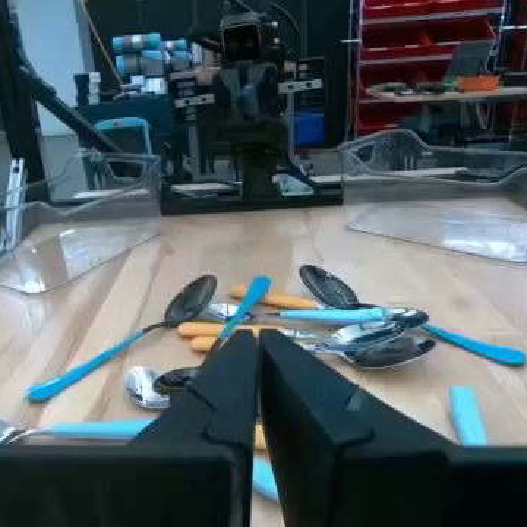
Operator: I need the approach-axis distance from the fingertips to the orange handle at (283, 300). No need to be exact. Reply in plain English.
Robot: 0.32 meters forward.
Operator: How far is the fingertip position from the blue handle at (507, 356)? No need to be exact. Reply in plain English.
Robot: approx 0.33 meters
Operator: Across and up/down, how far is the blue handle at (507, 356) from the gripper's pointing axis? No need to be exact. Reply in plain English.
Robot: To center the blue handle at (507, 356) on the tool axis, the gripper moves 0.21 meters to the right and 0.13 meters down.
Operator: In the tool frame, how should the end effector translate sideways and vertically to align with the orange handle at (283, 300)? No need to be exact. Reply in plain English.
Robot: Aligning the claw with the orange handle at (283, 300) in the gripper's frame takes 0.06 meters to the right and 0.14 meters down.
